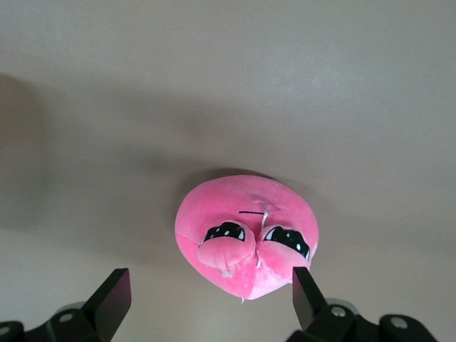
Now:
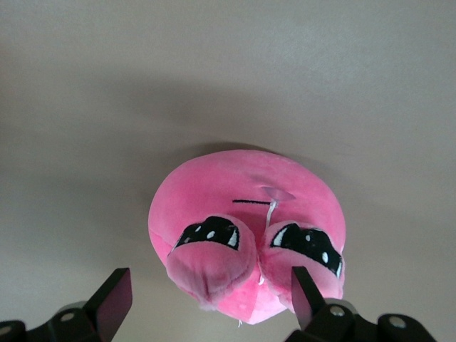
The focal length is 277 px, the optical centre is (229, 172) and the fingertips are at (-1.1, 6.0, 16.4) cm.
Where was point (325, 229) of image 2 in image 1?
[301, 230]
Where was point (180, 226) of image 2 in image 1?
[202, 229]
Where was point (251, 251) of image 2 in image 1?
[252, 243]
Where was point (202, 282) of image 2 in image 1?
[223, 260]
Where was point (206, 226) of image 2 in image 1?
[223, 228]
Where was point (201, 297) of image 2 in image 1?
[223, 270]
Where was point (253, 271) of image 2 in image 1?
[253, 258]
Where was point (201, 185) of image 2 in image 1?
[216, 201]
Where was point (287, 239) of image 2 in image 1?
[275, 235]
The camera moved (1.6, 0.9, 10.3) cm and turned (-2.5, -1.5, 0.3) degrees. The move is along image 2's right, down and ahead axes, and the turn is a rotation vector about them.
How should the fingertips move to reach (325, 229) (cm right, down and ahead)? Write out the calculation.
Same point in image 1: (301, 230)
Lens distortion: small
With the camera's turn undone = (301, 230) rotated by (2.5, 1.5, -0.3) degrees = (308, 217)
Parallax in x = 308 - 325 = -17 px
Pixels from centre = 308 - 229 = 79 px
Depth = (focal length * move right - pixels from centre * move ahead) / parallax = (277 * 1.6 - 79 * 10.3) / (-17) = (443.2 - 813.7) / (-17) = -370.5 / (-17) = 21.8 cm
Right of the camera = (x - centre x) * depth / focal length = (325 - 229) * 21.8 / 277 = 7.6 cm
Down from the camera = (y - centre y) * depth / focal length = (229 - 172) * 21.8 / 277 = 4.5 cm
From the fingertips = (right, down, depth) - fingertips = (7.6, 4.5, 21.8) - (-1.1, 6.0, 16.4) = (8.7, -1.5, 5.4) cm
If I closed now, would that point be between the fingertips? no
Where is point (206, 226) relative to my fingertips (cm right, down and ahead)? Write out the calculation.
Same point in image 1: (223, 228)
Lens distortion: small, but the point shifts too little to triangulate reliably
Depth: about 18.6 cm
Right of the camera = (x - centre x) * depth / focal length = (206 - 229) * 18.6 / 277 = -1.5 cm
Down from the camera = (y - centre y) * depth / focal length = (226 - 172) * 18.6 / 277 = 3.6 cm
From the fingertips = (right, down, depth) - fingertips = (-1.5, 3.6, 18.6) - (-1.1, 6.0, 16.4) = (-0.4, -2.4, 2.2) cm
If I closed now, would that point be between the fingertips? no
